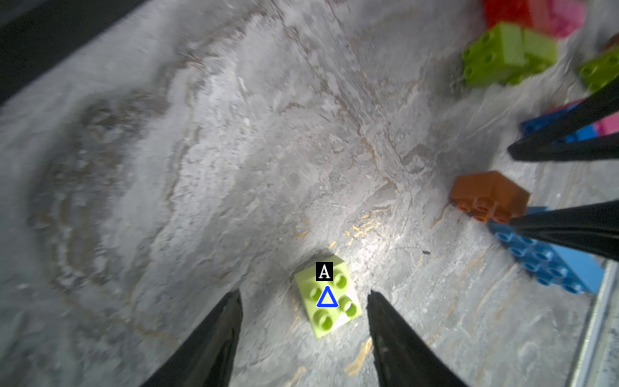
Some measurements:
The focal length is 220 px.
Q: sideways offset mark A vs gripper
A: Right 0.013 meters
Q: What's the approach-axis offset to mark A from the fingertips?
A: 0.023 meters
